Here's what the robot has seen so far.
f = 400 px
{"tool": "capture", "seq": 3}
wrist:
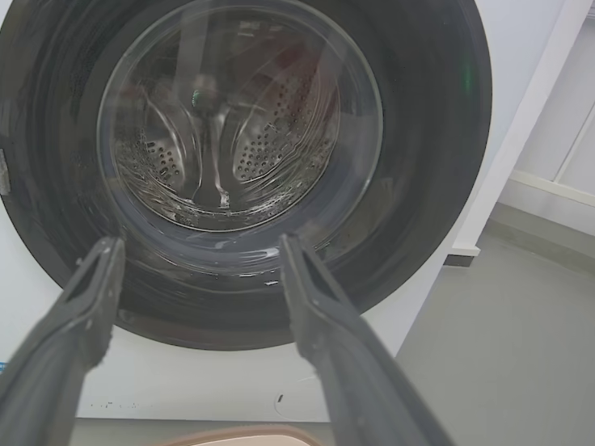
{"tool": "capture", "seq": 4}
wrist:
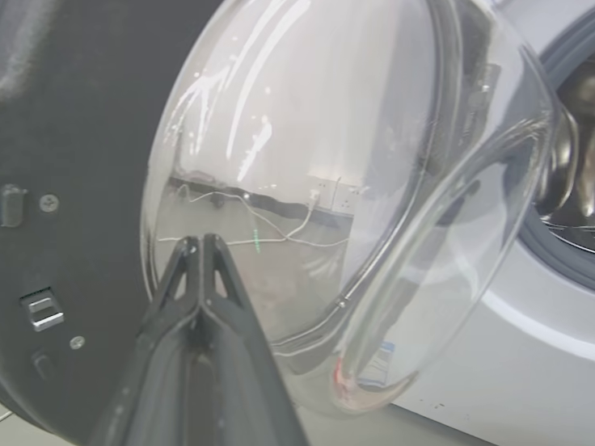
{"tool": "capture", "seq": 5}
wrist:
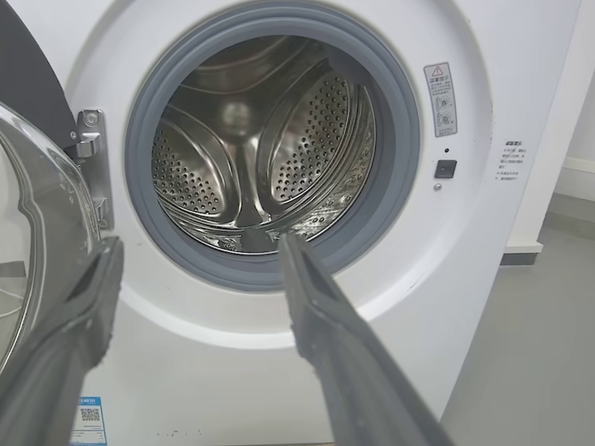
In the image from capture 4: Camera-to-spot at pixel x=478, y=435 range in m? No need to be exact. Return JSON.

{"value_m": 0.66}

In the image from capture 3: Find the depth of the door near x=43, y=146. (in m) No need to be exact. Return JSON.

{"value_m": 0.34}

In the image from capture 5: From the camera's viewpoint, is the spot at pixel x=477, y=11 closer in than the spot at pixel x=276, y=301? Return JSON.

{"value": true}

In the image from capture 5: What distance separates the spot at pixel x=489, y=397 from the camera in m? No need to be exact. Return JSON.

{"value_m": 0.84}

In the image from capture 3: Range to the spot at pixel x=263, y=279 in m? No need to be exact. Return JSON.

{"value_m": 0.50}

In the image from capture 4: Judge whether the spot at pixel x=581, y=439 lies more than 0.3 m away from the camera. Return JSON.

{"value": true}

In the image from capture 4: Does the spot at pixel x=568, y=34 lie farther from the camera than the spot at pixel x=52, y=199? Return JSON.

{"value": true}

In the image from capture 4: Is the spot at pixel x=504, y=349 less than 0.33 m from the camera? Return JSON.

{"value": false}

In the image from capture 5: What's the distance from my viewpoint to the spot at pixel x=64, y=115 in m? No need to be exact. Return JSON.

{"value_m": 0.33}

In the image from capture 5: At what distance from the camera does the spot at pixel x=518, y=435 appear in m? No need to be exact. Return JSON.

{"value_m": 0.77}

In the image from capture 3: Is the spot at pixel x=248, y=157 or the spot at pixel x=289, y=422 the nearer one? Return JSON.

{"value": "spot at pixel x=248, y=157"}

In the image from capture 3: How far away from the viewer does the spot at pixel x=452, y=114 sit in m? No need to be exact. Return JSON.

{"value_m": 0.42}

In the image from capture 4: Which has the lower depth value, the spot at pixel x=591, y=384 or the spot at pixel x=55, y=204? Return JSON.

{"value": "spot at pixel x=55, y=204"}

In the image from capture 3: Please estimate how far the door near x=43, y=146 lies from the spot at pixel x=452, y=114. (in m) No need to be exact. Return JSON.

{"value_m": 0.39}

